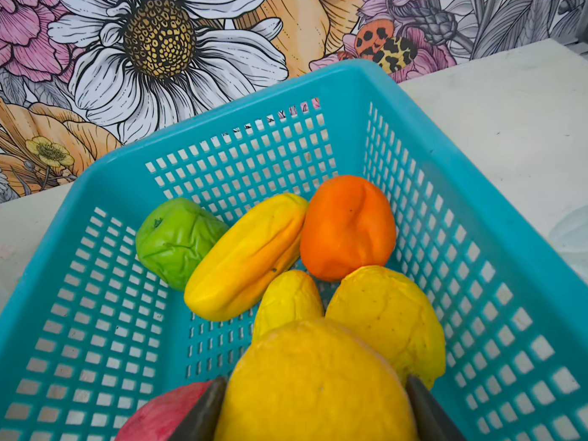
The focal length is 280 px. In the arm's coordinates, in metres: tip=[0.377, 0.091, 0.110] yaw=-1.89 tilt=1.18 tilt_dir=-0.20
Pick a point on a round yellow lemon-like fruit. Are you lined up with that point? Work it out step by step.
Round yellow lemon-like fruit: pixel (314, 400)
Spot straight below the gripper: (313, 393)
Error right in the image ≈ 0.007 m
Error up in the image ≈ -0.007 m
Image right, in the arm's axes = (cos(yaw), sin(yaw)) = (cos(-1.89), sin(-1.89)) = (-0.314, -0.949)
Image up, in the arm's axes = (-sin(yaw), cos(yaw)) = (0.949, -0.314)
Move = error right × image right + error up × image up = 0.007 × (-0.314, -0.949) + (-0.007) × (0.949, -0.314) = (-0.009, -0.004) m
Target = tip + move = (0.377, 0.091) + (-0.009, -0.004) = (0.368, 0.087) m
Distance to move = √((-0.009)² + (-0.004)²) = 0.010 m
Lined up (within 0.02 m)? 0.010 < 0.02, so yes
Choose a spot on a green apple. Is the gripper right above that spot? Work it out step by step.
Green apple: pixel (175, 239)
Spot straight below the gripper: (313, 393)
Error right in the image ≈ -0.123 m
Error up in the image ≈ 0.116 m
Image right, in the arm's axes = (cos(yaw), sin(yaw)) = (cos(-1.89), sin(-1.89)) = (-0.314, -0.949)
Image up, in the arm's axes = (-sin(yaw), cos(yaw)) = (0.949, -0.314)
Move = error right × image right + error up × image up = -0.123 × (-0.314, -0.949) + 0.116 × (0.949, -0.314) = (0.149, 0.080) m
Target = tip + move = (0.377, 0.091) + (0.149, 0.080) = (0.526, 0.171) m
Distance to move = √(0.149² + 0.080²) = 0.169 m
Lined up (within 0.02 m)? 0.169 ≥ 0.02, so no
